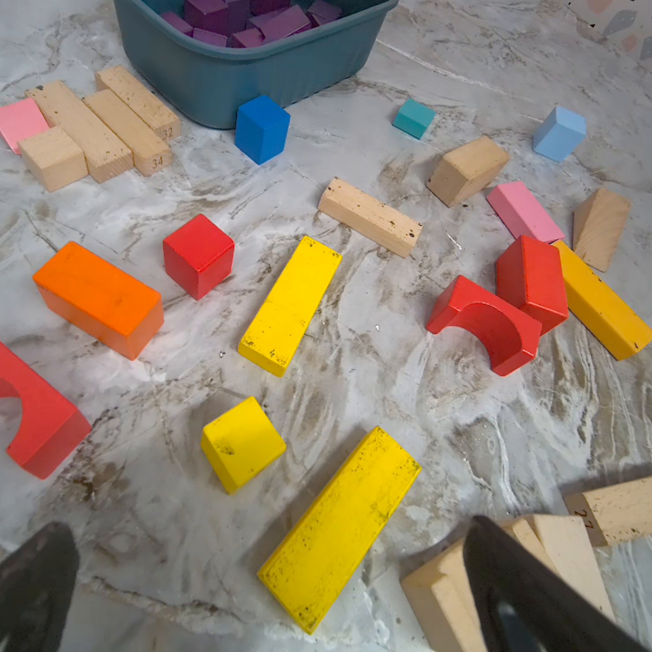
> Which side of the blue cube at [263, 119] would I tap, left or right as seen in the image, to move it farther from the orange bar at [90, 292]?
Left
> If columns are counted from the image's right edge, is the blue cube at [263, 119]'s column number minus the orange bar at [90, 292]'s negative or positive?
Negative
> Which side of the photo, bottom or top, should a crop start from so that the blue cube at [263, 119] disappears before the long yellow bar at [609, 318]?
Top
